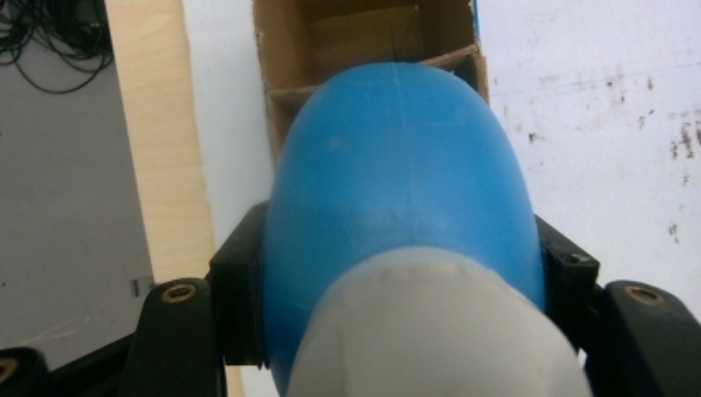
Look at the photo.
Input: Give me the direct distance from the spot at (597,189) to the spot at (101,323). (in cm) Leave out the unit.
Output: 137.1
Input: Give me the direct distance from the spot at (506,86) to the spot at (387,27). (in cm) Leave out the unit.
Output: 11.7
Input: Give me the direct distance from the spot at (185,270) to the spot at (144,186). (in cm) Leave out the unit.
Output: 9.9
Input: How much farther off is the spot at (101,323) than the spot at (597,189)? (in cm) Leave out the unit.
Output: 82.8
Input: depth of the spot at (144,186)
(in cm) Leave out the unit.
Output: 37.8
